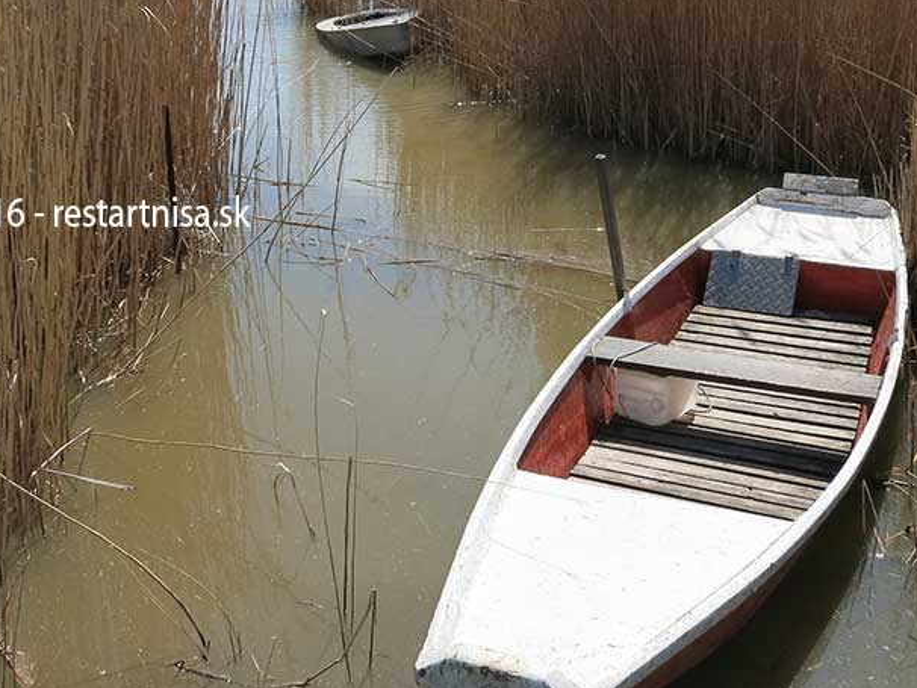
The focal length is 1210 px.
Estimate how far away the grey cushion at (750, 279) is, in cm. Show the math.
Edge pixels: (706, 276), (797, 288)
Physical size ≈ 29.6 cm
Size in pixels = sqrt((797 - 706)^2 + (288 - 276)^2) = 92 px
Depth = focal length * physical size / size in pixels = 1210 * 29.6 / 92 = 389.3 cm
